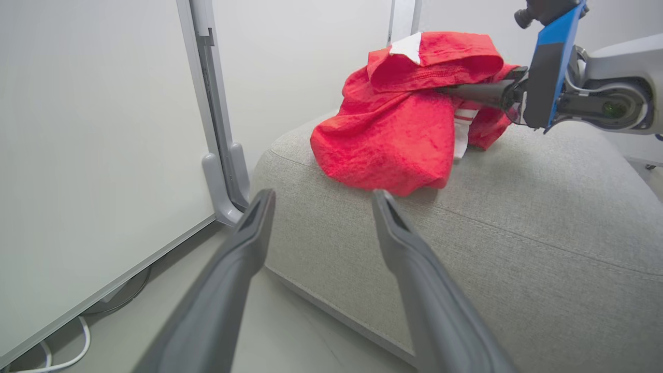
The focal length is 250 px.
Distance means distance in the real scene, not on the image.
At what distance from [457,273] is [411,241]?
0.23m

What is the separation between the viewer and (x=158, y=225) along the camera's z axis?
0.54m

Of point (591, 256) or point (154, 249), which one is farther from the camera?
point (154, 249)

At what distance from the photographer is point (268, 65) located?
0.70 meters

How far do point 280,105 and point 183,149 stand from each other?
333 millimetres

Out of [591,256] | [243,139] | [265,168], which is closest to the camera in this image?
[591,256]

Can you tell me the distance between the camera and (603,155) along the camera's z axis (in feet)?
1.05

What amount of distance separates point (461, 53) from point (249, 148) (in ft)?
1.94

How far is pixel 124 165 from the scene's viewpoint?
453mm

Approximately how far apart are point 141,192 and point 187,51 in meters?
0.30

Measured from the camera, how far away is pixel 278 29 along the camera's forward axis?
2.256 feet

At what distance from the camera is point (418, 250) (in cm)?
6.8

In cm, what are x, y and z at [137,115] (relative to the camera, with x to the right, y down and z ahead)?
(-35.3, -11.2, 45.0)

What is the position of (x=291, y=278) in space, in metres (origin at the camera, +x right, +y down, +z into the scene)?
(-0.070, 0.175, 0.440)

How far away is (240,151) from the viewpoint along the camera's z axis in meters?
0.68

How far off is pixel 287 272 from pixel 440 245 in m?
0.27

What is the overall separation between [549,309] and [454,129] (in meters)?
0.20

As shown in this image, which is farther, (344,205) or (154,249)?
(154,249)

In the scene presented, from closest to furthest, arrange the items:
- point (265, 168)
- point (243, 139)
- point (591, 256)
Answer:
point (591, 256), point (265, 168), point (243, 139)

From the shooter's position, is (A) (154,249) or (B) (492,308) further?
(A) (154,249)

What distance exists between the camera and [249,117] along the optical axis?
691mm

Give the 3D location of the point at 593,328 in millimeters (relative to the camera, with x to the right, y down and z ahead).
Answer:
(231, 133, 209)

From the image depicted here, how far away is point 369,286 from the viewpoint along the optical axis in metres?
0.34
